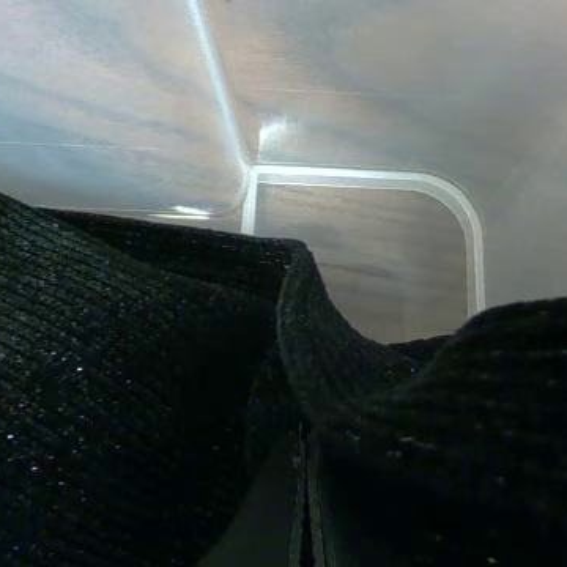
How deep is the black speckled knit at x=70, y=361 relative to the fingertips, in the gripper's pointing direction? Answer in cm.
4.0 centimeters
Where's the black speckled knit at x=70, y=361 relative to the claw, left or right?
left
